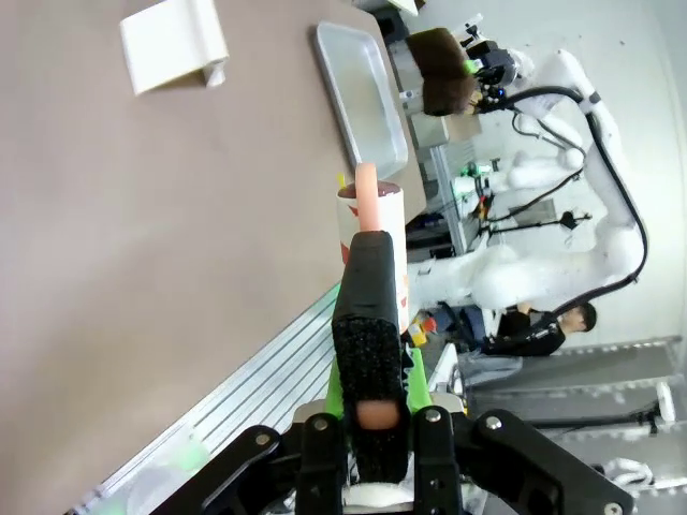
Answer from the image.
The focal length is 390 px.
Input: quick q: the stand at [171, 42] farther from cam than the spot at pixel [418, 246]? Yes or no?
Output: no
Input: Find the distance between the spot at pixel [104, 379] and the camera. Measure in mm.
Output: 319
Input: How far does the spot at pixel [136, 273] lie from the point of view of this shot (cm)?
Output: 36.5
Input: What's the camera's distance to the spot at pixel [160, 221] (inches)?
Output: 15.5
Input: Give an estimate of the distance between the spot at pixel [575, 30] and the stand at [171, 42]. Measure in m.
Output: 3.941
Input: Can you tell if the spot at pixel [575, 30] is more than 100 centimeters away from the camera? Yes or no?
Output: yes
